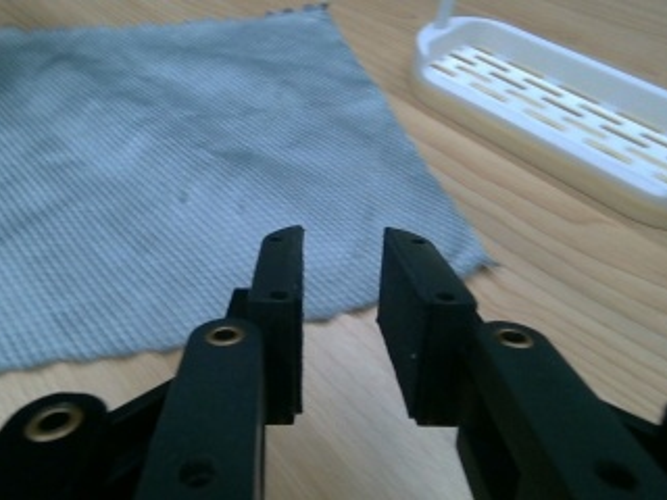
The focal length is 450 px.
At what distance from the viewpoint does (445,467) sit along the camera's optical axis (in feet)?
0.427

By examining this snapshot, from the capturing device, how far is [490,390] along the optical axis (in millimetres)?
65

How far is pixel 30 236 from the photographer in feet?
0.544

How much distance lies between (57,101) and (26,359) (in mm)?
145

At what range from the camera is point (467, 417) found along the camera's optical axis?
0.074m

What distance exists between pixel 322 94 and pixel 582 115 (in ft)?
0.433

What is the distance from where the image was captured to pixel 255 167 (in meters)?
0.201

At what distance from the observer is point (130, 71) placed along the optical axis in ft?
0.802

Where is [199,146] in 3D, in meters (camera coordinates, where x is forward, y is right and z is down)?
(0.206, -0.062, -0.048)

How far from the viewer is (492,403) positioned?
0.064 metres

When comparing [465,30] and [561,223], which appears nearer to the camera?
[561,223]

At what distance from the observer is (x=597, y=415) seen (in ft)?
0.183

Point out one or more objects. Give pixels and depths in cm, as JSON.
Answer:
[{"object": "rack", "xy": [584, 115], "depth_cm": 23.1}]

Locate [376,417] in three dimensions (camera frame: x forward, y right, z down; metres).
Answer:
(0.137, 0.013, 0.050)

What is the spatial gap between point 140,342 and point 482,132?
0.186 m

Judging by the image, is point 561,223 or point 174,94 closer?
point 561,223

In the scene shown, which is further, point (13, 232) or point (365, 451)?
point (13, 232)

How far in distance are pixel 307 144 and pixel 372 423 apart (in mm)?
133
